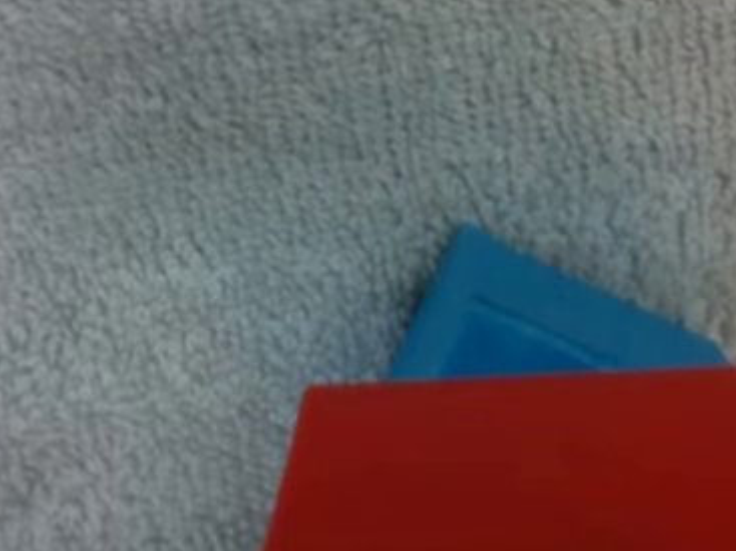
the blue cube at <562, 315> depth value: 14.9 cm
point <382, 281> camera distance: 16.1 cm
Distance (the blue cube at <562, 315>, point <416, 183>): 2.6 cm
